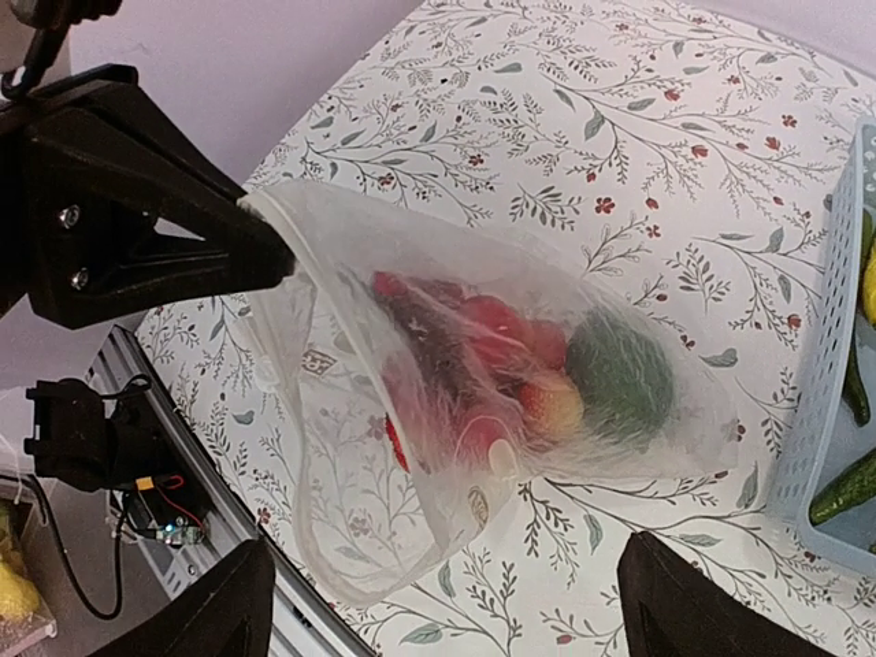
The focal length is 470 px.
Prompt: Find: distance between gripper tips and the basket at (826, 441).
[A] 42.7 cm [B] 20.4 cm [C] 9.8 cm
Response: [B] 20.4 cm

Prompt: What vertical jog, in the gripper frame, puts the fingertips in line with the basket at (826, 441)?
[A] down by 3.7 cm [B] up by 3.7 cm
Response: [A] down by 3.7 cm

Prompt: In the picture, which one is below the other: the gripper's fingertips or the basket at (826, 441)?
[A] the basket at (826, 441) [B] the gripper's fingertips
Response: [B] the gripper's fingertips

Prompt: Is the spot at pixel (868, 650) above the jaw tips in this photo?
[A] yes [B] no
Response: [B] no

